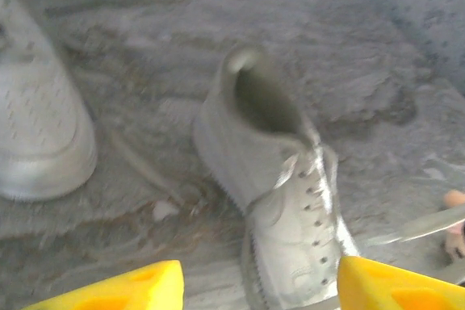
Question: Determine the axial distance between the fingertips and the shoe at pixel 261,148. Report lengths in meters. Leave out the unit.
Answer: 0.150

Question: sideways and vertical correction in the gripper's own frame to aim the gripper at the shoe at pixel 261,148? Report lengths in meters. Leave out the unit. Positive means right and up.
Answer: [0.003, -0.026]

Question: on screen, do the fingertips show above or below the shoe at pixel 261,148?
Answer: below

